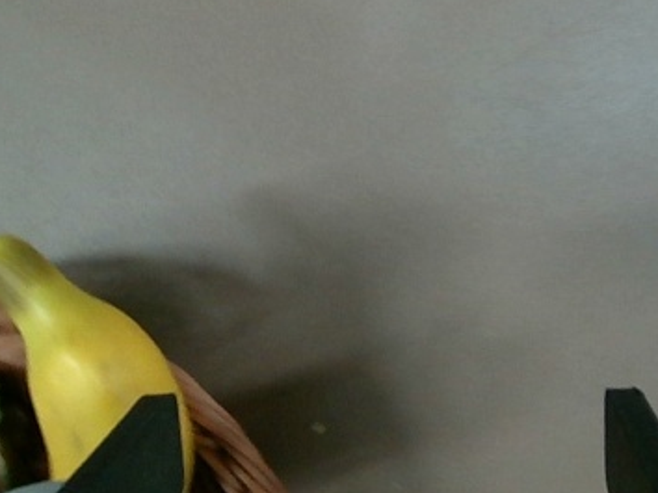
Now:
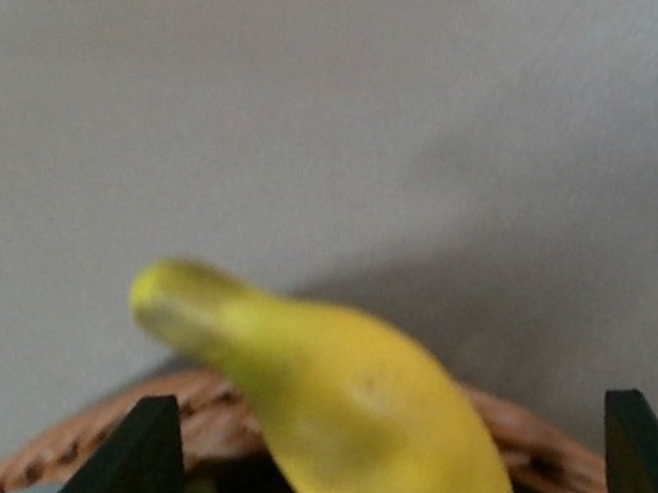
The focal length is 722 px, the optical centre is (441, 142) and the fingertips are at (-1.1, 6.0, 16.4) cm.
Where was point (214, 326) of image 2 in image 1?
[21, 292]
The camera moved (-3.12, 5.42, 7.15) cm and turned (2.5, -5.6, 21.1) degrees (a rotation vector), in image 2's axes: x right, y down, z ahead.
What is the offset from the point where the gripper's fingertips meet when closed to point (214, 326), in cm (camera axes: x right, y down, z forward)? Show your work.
Match in image 1: (21, 292)
Lens distortion: small
Without the rotation = (21, 292) rotated by (-2.5, 5.6, -21.1) degrees = (188, 442)
Parallax in y = 442 − 326 = 116 px
Pixels from centre = 442 − 142 = 300 px
Depth = (focal length × move down − pixels from centre × move ahead) / parallax = (722 × 5.42 − 300 × 7.15) / 116 = (3913.24 − 2145) / 116 = 1768.24 / 116 = 15.2 cm
Right of the camera = (x − centre x) × depth / focal length = (214 − 441) × 15.2 / 722 = -4.8 cm
Down from the camera = (y − centre y) × depth / focal length = (326 − 142) × 15.2 / 722 = 3.9 cm
Offset = (right, down, depth) − fingertips = (-4.8, 3.9, 15.2) − (-1.1, 6.0, 16.4) = (-3.7, -2.1, -1.2) cm
Is that point where the fingertips would close? no
